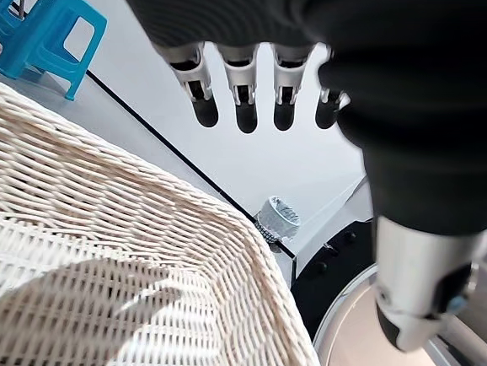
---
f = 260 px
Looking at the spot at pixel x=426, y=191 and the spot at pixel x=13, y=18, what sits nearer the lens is the spot at pixel x=426, y=191.
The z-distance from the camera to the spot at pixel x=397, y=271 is 7.0 centimetres.
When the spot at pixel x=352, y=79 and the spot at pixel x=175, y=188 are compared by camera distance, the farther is the spot at pixel x=175, y=188.
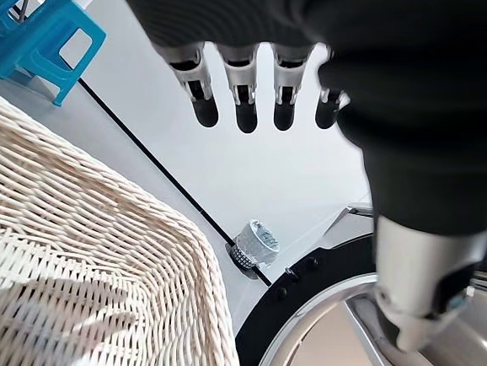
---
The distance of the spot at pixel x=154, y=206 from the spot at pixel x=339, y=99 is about 15.1 centimetres.
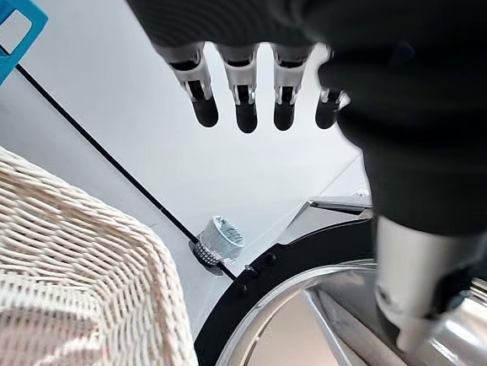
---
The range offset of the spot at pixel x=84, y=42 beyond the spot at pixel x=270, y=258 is 88.1 centimetres.
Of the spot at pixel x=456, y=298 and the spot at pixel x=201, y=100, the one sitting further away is the spot at pixel x=201, y=100.
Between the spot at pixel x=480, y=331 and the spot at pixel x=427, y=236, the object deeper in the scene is the spot at pixel x=480, y=331.
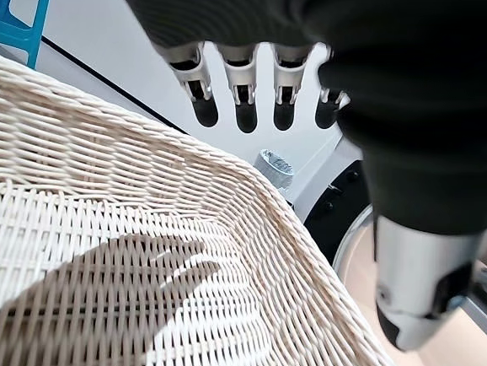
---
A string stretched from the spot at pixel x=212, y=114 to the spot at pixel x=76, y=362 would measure 14.1 centimetres.
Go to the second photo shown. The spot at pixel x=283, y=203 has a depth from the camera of 148.9 centimetres.
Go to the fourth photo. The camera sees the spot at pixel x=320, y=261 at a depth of 18.6 centimetres.
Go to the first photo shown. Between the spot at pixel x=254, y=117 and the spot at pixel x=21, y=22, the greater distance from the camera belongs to the spot at pixel x=21, y=22.
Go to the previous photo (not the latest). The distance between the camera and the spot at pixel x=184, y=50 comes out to 9.4 centimetres.
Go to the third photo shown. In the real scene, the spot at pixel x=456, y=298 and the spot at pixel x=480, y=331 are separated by 18.7 centimetres, point to point.
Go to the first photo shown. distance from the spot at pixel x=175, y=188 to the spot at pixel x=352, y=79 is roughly 17.0 centimetres
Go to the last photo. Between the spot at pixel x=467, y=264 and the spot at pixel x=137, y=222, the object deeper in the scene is the spot at pixel x=137, y=222.
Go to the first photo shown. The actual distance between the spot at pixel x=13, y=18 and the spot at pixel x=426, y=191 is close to 137.3 centimetres.
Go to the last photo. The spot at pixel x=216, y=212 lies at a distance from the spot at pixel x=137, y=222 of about 7.2 centimetres.
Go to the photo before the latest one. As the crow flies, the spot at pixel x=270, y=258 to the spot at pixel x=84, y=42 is 132.4 centimetres.
